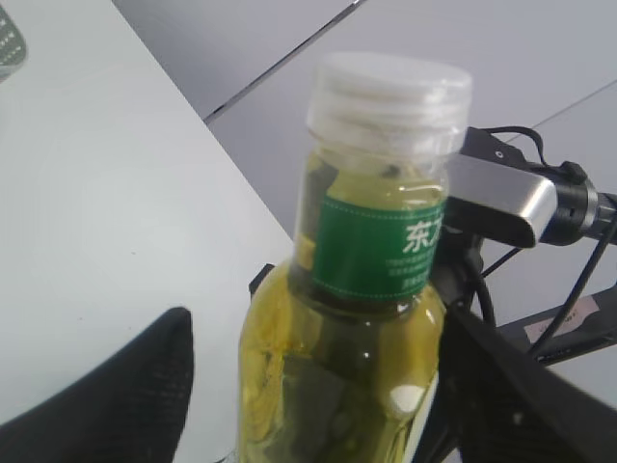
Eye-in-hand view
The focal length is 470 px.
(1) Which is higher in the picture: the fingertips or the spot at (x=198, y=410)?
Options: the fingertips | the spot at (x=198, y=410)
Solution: the fingertips
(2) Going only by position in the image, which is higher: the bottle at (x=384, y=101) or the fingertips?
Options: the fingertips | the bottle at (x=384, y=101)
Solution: the bottle at (x=384, y=101)
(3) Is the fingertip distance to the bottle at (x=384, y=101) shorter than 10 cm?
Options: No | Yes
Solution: Yes
